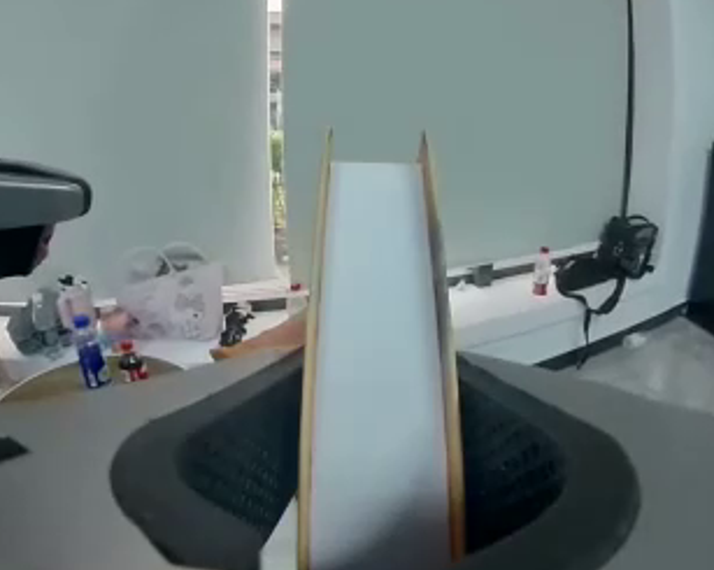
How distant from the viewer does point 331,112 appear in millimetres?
1064

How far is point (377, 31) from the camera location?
3.197ft

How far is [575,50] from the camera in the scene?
114.5 centimetres

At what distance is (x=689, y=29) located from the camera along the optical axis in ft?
3.187

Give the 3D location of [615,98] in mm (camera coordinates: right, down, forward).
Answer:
(1272, -833, 1291)

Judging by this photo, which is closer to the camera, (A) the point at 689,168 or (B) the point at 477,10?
(B) the point at 477,10

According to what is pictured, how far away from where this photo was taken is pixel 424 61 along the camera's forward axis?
105.1 centimetres

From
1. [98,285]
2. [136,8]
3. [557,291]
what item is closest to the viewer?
[136,8]

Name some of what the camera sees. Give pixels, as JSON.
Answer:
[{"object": "book", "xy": [375, 340]}]

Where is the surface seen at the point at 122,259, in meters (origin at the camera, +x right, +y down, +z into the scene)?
(-0.844, -0.052, 1.167)

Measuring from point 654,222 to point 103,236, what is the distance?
2.412 meters

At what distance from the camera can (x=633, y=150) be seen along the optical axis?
4.616 ft

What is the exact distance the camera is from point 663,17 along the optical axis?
974 mm

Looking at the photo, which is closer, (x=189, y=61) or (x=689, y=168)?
(x=189, y=61)

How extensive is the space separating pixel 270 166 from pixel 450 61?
2.490 feet

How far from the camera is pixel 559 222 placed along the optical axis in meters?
1.479

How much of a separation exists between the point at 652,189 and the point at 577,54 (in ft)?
2.578

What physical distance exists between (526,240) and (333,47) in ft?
3.754
